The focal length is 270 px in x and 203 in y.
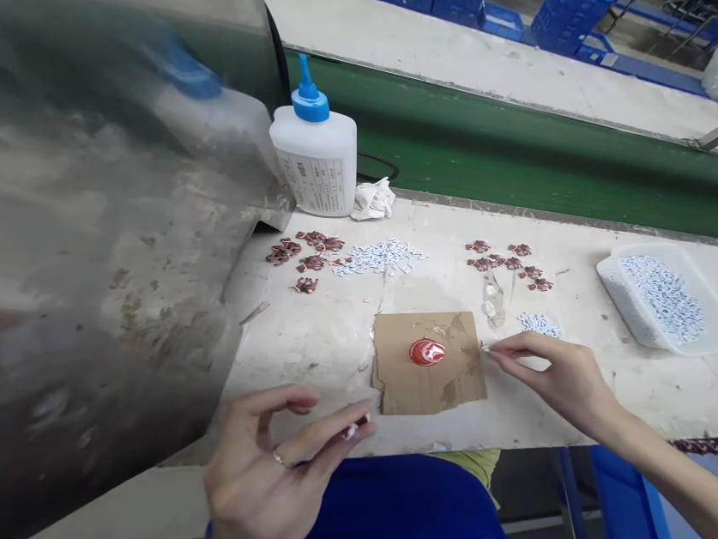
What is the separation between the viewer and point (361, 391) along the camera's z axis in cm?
28.3

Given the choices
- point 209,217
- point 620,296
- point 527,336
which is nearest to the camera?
point 209,217

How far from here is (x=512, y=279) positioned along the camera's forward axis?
0.349 m

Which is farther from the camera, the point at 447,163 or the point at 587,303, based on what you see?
the point at 447,163

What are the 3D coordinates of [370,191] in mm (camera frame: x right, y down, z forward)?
(18, -131, 348)

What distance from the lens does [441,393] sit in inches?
10.94

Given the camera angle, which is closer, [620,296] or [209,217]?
[209,217]

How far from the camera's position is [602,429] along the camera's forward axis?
0.569ft

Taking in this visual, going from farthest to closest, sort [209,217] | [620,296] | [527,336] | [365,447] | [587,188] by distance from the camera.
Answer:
[587,188] > [620,296] > [365,447] > [527,336] > [209,217]

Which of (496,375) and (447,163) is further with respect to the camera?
(447,163)

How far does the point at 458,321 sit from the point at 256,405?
0.768 ft

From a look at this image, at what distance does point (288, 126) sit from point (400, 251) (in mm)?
202

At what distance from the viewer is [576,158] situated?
19.17 inches

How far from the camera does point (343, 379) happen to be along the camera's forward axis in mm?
290

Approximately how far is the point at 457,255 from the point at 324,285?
0.191m

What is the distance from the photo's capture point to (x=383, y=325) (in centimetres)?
31.6

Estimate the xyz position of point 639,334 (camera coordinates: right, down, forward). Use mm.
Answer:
(403, 124, 302)

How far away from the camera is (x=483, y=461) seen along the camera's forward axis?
0.383 meters

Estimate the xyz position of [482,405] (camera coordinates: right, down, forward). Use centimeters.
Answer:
(13.8, 20.2, 27.0)

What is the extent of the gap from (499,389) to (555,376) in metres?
0.091

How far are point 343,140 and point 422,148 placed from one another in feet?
0.933

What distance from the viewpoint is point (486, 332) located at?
0.313 meters

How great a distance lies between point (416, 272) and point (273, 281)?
174 millimetres
